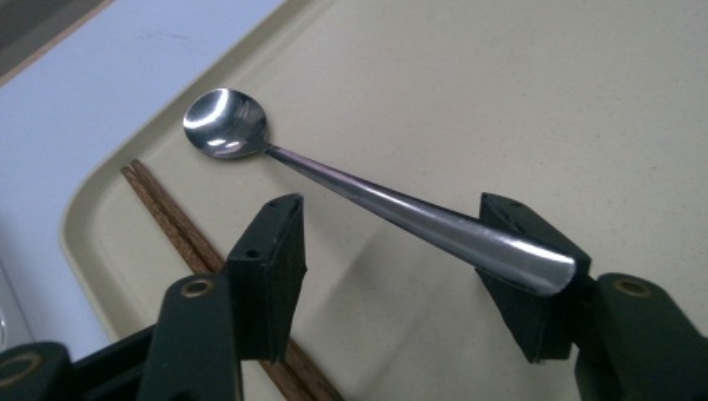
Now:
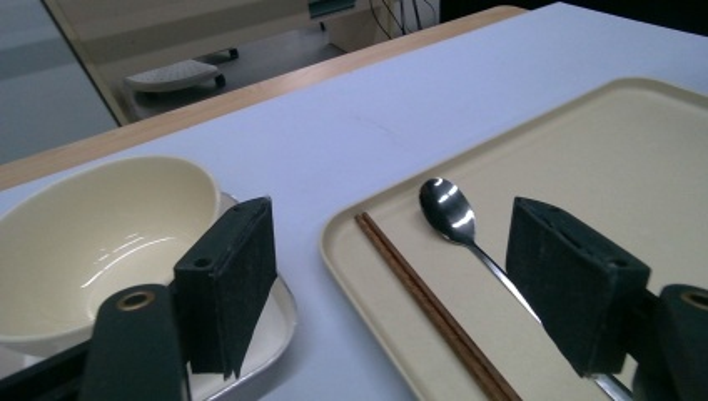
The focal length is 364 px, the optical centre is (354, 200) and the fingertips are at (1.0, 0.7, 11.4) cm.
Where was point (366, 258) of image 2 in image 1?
[138, 222]
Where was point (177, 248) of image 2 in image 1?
out of view
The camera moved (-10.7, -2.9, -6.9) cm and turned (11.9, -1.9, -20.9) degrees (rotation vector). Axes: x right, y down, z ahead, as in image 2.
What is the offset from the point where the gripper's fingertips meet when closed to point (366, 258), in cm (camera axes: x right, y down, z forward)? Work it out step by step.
Same point in image 1: (138, 222)
Lens distortion: small
Without the rotation = (138, 222) rotated by (-11.9, 1.9, 20.9) degrees = (144, 220)
Parallax in x = 144 − 366 = -222 px
Pixels from centre = 144 − 354 = -210 px
Depth = (focal length × move right − pixels from centre × move ahead) ÷ parallax = (364 × (-10.7) − (-210) × (-6.9)) ÷ (-222) = (-3894.8 − 1449) ÷ (-222) = -5343.8 ÷ (-222) = 24.1 cm
Right of the camera = (x − centre x) × depth ÷ focal length = (366 − 354) × 24.1 ÷ 364 = 0.8 cm
Down from the camera = (y − centre y) × depth ÷ focal length = (258 − 200) × 24.1 ÷ 364 = 3.8 cm
From the fingertips = (right, down, depth) − fingertips = (0.8, 3.8, 24.1) − (1.0, 0.7, 11.4) = (-0.2, 3.1, 12.7) cm
Is that point where the fingertips would close? no
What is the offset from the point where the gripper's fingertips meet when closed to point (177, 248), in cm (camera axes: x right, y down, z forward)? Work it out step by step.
Same point in image 1: out of view, so can't triangulate
Depth by eye ≈ 23.8 cm
Right of the camera = (x − centre x) × depth ÷ focal length = (177 − 354) × 23.8 ÷ 364 = -11.6 cm
Down from the camera = (y − centre y) × depth ÷ focal length = (248 − 200) × 23.8 ÷ 364 = 3.1 cm
From the fingertips = (right, down, depth) − fingertips = (-11.6, 3.1, 23.8) − (1.0, 0.7, 11.4) = (-12.6, 2.4, 12.4) cm
Is that point where the fingertips would close? no
